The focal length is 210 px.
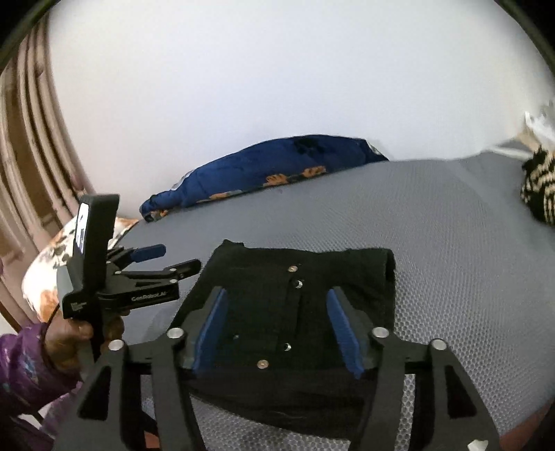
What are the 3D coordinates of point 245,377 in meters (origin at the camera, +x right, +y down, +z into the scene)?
(-0.029, 0.135, 0.173)

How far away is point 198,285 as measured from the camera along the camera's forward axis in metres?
0.29

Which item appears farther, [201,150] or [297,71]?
[201,150]

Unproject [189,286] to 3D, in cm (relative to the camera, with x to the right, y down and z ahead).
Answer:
(-14.0, 7.9, 31.9)

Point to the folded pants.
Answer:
[298,298]

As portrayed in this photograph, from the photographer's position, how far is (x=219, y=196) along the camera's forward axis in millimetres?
610

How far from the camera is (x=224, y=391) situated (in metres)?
0.17

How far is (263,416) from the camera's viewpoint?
138mm

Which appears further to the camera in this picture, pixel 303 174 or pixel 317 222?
pixel 303 174

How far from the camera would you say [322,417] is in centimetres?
12.5

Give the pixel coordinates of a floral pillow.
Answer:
(52, 263)

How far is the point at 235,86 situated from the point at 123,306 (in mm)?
608

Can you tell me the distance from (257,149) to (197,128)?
0.806 feet

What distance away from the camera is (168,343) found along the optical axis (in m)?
0.07

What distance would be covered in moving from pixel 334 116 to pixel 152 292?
56.2 centimetres

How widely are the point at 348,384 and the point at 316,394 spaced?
27 mm

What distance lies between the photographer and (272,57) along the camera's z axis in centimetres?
42.6

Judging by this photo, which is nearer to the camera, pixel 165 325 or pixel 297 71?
pixel 165 325

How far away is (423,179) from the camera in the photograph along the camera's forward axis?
14.41 inches
